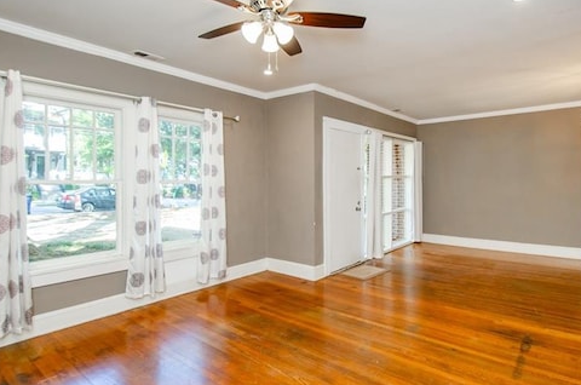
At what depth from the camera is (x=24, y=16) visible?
9.41 feet

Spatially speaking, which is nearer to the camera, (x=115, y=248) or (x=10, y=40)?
(x=10, y=40)

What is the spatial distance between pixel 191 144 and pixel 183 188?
56 cm

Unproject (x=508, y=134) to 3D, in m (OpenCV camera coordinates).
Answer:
(4.09, -1.08, 6.01)

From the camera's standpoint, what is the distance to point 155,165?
151 inches

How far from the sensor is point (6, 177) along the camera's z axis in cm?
298

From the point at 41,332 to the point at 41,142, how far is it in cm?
168

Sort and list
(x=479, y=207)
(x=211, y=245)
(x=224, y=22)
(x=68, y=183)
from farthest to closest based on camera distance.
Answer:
1. (x=479, y=207)
2. (x=211, y=245)
3. (x=68, y=183)
4. (x=224, y=22)

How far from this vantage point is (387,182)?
6.45 metres

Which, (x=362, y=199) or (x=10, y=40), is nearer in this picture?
(x=10, y=40)

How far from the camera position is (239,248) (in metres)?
4.87

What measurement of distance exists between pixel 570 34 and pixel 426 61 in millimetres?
1268

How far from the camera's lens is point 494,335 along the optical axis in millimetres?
2916

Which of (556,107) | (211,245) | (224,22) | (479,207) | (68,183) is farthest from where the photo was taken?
(479,207)

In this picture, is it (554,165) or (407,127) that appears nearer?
(554,165)

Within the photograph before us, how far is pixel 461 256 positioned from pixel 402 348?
376cm

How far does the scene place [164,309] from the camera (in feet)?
12.5

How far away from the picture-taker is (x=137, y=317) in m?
3.62

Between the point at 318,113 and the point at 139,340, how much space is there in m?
3.29

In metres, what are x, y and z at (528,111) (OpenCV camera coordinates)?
(4.30, -1.46, 5.76)

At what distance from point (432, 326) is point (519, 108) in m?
4.75

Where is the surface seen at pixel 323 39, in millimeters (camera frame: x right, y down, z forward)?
(319, -1427, 3095)

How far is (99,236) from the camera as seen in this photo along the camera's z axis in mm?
3719
